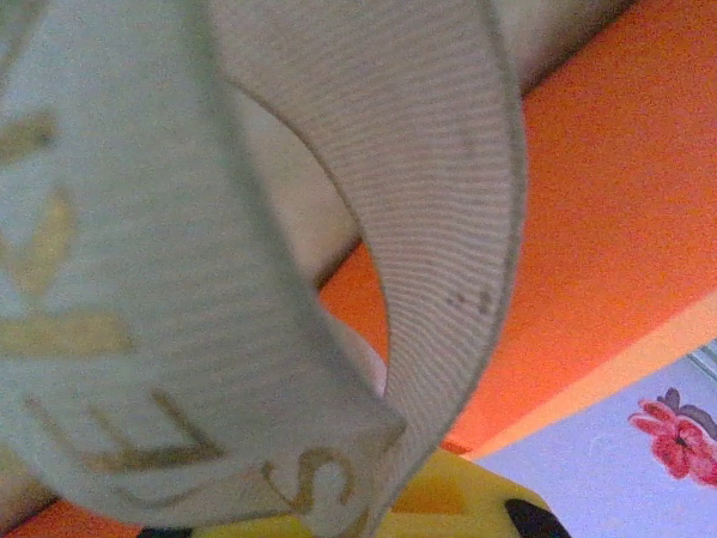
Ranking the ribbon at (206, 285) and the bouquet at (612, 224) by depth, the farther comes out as the bouquet.
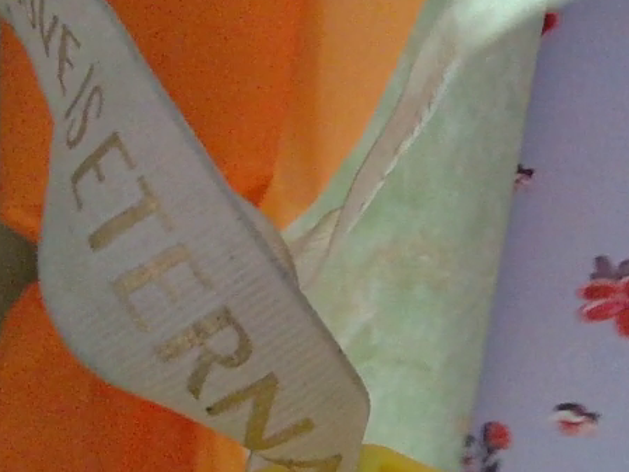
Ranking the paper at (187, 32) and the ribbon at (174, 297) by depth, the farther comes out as the paper.
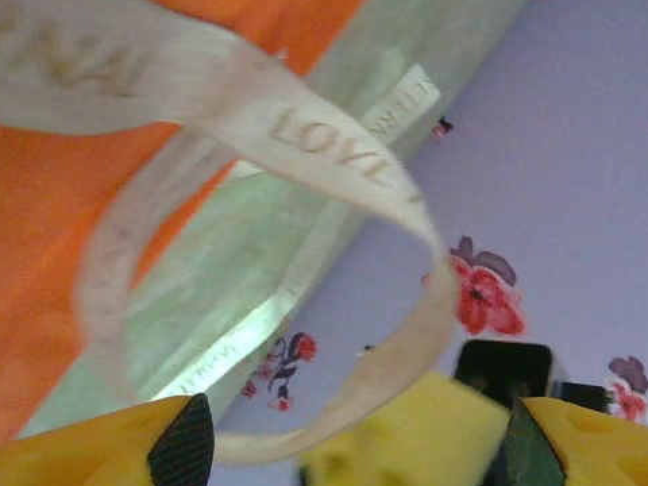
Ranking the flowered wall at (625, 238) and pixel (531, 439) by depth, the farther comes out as the flowered wall at (625, 238).
